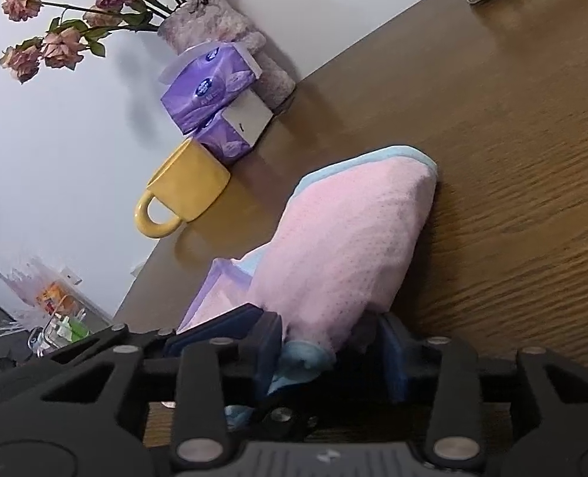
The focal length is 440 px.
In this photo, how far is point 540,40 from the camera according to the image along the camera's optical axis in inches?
10.19

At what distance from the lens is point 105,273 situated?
1475 millimetres

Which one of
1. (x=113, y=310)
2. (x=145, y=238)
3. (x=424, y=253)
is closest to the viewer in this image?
(x=424, y=253)

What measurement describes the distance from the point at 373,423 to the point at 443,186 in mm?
140

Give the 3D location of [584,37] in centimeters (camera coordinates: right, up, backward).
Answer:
(18.8, 13.1, -21.9)

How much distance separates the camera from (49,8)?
0.79 metres

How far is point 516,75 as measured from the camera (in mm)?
254

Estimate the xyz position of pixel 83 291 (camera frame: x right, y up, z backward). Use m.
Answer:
(-0.860, -0.222, -1.635)

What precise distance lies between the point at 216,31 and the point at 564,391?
69.2 cm

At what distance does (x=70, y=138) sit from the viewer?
1.06 meters

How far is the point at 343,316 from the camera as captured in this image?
14.8cm

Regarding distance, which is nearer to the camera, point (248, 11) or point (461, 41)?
point (461, 41)

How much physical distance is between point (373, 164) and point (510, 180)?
74 millimetres

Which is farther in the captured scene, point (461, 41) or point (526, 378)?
point (461, 41)

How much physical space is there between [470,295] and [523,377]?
100 millimetres

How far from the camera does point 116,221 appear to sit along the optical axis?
1250 millimetres

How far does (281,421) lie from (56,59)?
0.66 m

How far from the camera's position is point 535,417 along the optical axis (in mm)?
62

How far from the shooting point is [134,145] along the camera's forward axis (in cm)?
101.3

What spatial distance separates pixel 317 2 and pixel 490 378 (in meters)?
0.72

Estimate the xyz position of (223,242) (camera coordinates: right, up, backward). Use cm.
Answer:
(-7.1, -0.5, -43.5)

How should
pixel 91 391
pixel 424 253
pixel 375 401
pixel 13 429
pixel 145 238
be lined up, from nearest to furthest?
pixel 13 429 < pixel 91 391 < pixel 375 401 < pixel 424 253 < pixel 145 238
